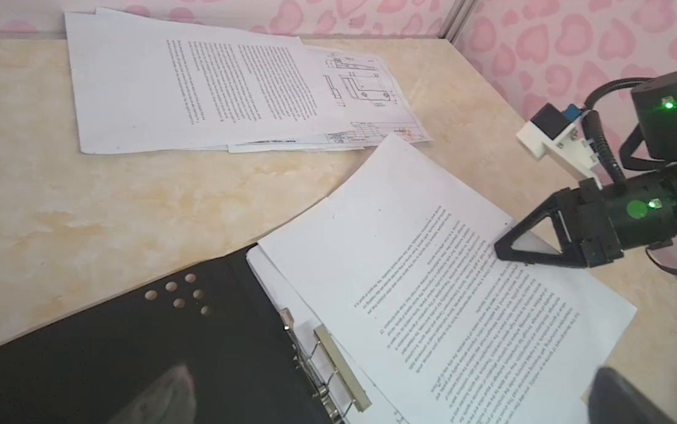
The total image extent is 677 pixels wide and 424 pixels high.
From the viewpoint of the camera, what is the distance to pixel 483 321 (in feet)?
1.401

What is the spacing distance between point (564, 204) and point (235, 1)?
50.2 cm

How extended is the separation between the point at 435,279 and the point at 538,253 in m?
0.110

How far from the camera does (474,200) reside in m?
0.499

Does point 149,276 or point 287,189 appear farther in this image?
point 287,189

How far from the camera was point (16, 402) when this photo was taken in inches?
11.47

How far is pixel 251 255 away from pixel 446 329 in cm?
20.0

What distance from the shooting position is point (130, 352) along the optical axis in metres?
0.324

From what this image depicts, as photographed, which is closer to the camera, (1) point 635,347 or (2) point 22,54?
(2) point 22,54

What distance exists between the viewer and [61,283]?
1.114 ft

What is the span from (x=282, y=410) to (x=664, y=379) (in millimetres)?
460

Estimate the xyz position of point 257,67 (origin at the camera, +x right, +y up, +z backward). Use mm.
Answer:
(-108, 184, -556)

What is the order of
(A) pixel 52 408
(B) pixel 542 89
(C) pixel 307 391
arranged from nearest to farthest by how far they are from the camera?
(A) pixel 52 408 < (C) pixel 307 391 < (B) pixel 542 89

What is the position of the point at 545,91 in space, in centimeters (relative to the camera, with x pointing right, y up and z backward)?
(41.3, 22.3, -75.4)

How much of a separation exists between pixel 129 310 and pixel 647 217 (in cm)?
41.6

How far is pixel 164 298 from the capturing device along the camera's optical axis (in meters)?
0.351

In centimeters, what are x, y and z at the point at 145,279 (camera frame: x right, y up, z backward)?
(-15.1, -4.7, -35.9)

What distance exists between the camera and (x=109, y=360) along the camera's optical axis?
0.317 metres

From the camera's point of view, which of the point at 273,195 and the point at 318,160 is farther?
the point at 318,160

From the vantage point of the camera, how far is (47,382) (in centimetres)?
30.1

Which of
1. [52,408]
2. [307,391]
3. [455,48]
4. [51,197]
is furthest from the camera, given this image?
[455,48]

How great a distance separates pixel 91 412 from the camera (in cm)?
29.9

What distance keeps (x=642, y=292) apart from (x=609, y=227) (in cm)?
34.1
